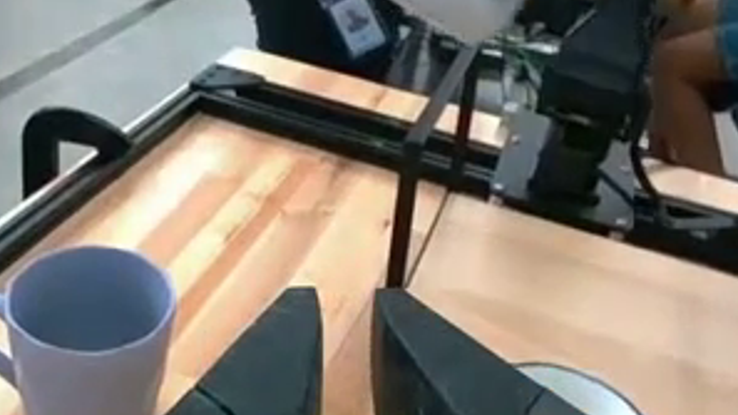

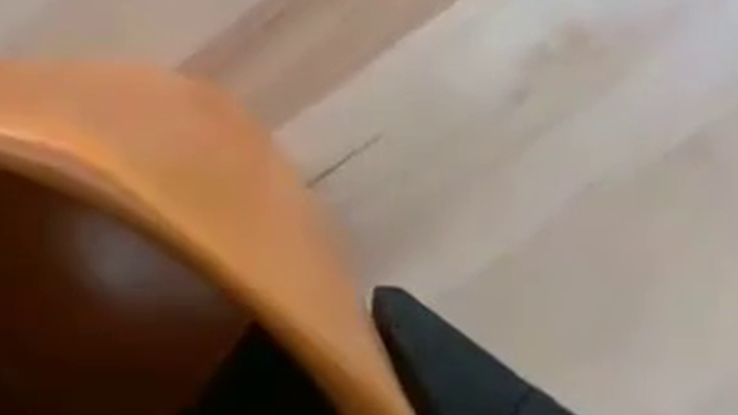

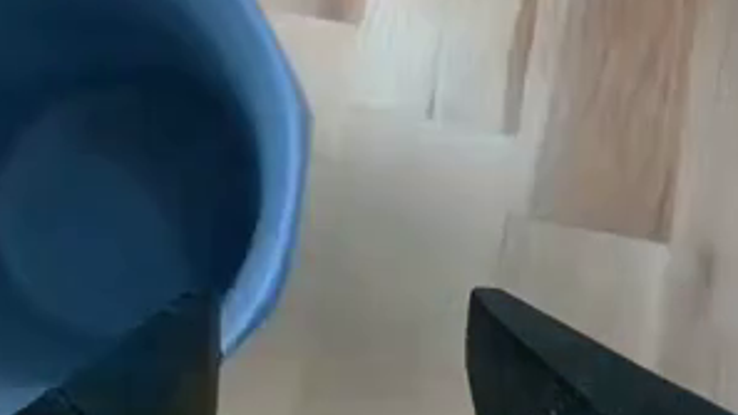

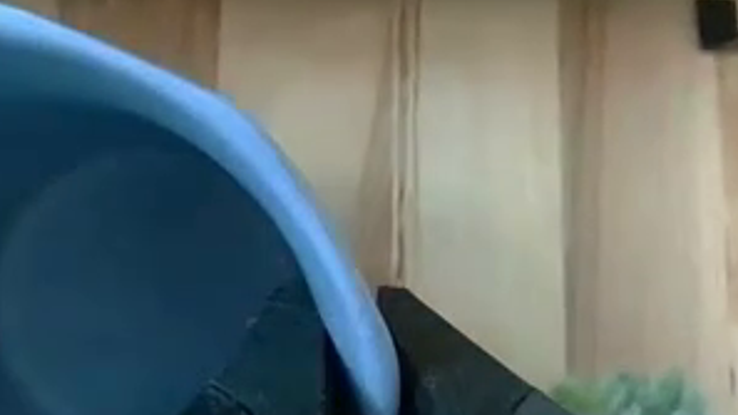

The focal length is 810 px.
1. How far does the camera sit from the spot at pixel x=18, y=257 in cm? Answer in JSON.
{"answer_cm": 13}
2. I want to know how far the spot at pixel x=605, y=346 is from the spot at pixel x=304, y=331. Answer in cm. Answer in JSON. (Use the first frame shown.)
{"answer_cm": 49}
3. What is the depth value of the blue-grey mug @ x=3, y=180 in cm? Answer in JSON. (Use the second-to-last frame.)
{"answer_cm": 19}
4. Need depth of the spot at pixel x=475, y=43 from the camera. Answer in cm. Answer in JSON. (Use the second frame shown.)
{"answer_cm": 14}
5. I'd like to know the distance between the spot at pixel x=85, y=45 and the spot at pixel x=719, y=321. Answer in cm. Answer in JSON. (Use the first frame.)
{"answer_cm": 286}
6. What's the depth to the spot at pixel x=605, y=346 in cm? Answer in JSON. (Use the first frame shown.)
{"answer_cm": 55}
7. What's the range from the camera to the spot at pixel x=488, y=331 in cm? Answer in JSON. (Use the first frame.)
{"answer_cm": 54}
